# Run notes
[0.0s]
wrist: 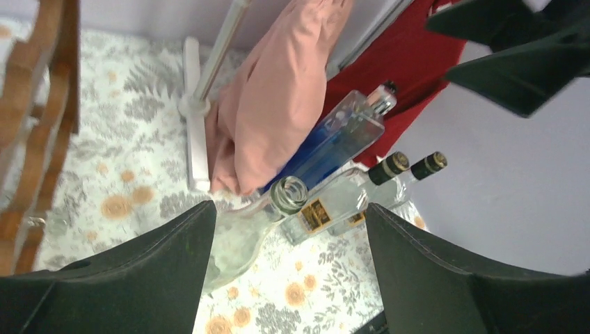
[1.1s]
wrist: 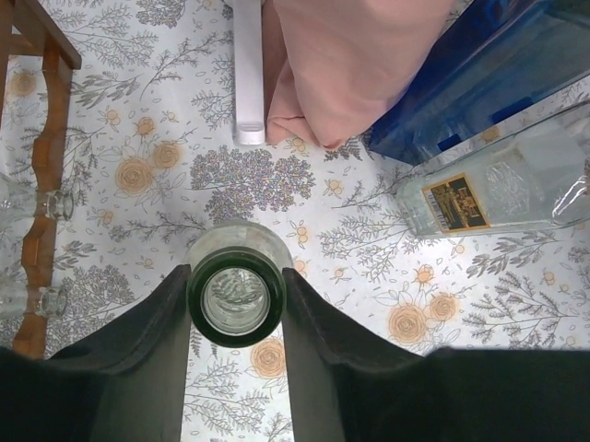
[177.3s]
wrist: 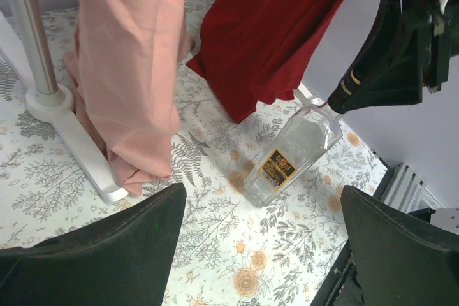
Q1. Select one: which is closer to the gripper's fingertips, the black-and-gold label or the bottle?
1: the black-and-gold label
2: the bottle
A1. 2: the bottle

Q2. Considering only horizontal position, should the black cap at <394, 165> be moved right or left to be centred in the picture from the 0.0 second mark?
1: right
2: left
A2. 2: left

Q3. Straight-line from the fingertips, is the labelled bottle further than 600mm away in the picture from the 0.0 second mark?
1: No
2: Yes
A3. 1: No

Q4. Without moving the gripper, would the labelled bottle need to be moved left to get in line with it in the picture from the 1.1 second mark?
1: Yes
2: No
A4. 1: Yes

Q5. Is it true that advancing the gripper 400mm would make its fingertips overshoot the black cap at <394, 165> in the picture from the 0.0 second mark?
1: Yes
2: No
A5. 1: Yes

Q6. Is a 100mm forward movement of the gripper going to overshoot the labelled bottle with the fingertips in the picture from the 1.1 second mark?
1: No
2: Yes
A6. 2: Yes

